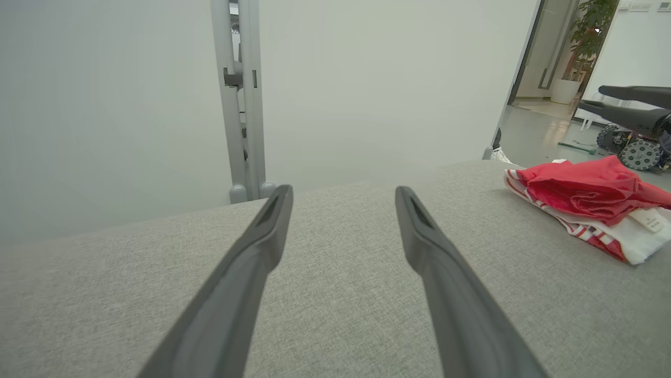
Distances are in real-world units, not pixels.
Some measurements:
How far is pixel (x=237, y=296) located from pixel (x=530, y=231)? That's roughly 36.0 cm.
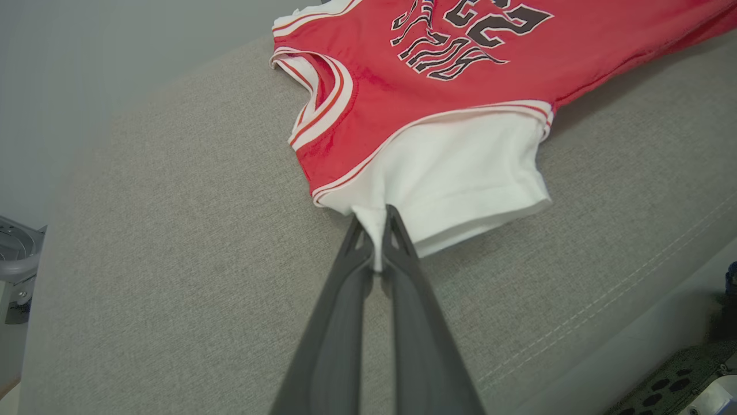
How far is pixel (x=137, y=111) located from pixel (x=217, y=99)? That's roughly 13.8 cm.
